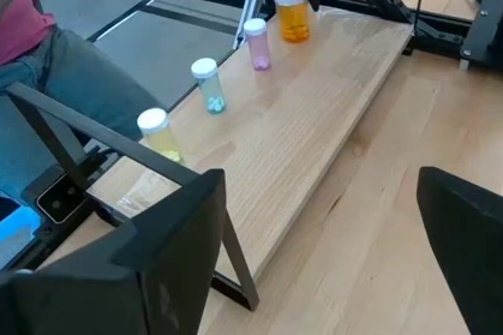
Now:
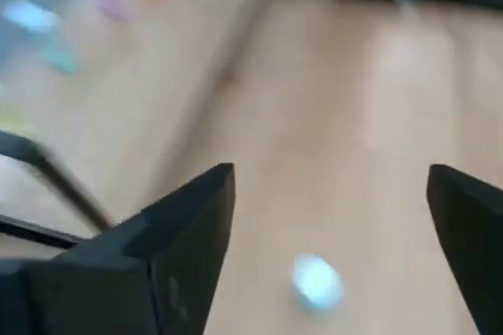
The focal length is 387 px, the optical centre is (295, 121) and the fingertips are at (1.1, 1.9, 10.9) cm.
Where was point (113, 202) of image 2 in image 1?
[250, 237]
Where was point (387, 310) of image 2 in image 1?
out of view
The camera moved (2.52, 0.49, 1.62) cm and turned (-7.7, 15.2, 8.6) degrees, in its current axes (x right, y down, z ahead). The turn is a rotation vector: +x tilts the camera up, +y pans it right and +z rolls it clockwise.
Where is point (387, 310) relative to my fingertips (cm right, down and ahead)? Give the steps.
In image 1: out of view, so can't triangulate
Estimated depth ≈ 30.5 cm
Right of the camera ≈ 7.3 cm
Down from the camera ≈ 15.1 cm
From the fingertips = (right, down, depth) - fingertips = (7.3, 15.1, 30.5) - (1.1, 1.9, 10.9) = (6.2, 13.2, 19.6) cm
Between the fingers? no
